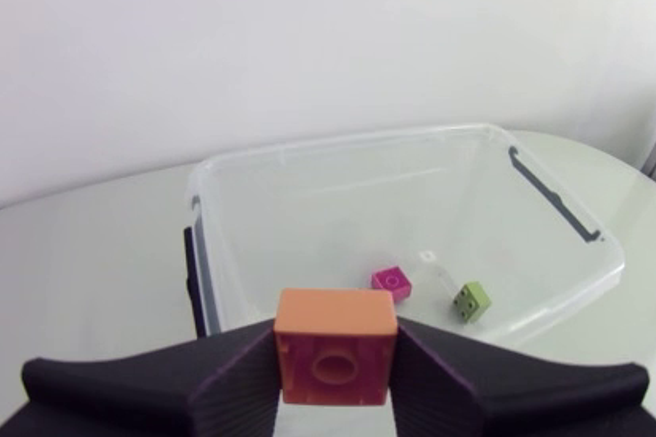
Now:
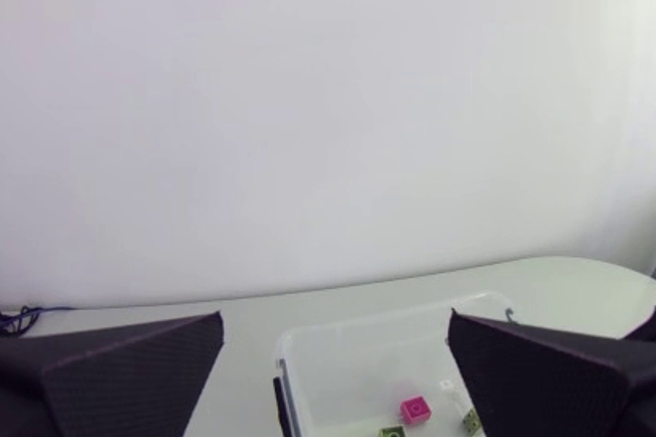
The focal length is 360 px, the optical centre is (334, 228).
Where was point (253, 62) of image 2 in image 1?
out of view
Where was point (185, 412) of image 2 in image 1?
on the gripper
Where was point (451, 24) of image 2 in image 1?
out of view
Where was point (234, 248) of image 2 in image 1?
[163, 103]
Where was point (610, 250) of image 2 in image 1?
[595, 139]
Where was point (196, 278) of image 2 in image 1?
[121, 146]
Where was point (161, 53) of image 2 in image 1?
out of view
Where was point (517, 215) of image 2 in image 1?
[498, 77]
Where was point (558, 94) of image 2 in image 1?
out of view
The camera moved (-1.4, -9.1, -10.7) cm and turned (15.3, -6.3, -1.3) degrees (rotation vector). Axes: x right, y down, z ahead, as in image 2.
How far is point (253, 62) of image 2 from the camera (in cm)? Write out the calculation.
In image 1: out of view, so can't triangulate
Depth ~ 47.7 cm
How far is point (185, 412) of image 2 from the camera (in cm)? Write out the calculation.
In image 1: it moves with the camera, so can't triangulate
Depth ~ 7.8 cm
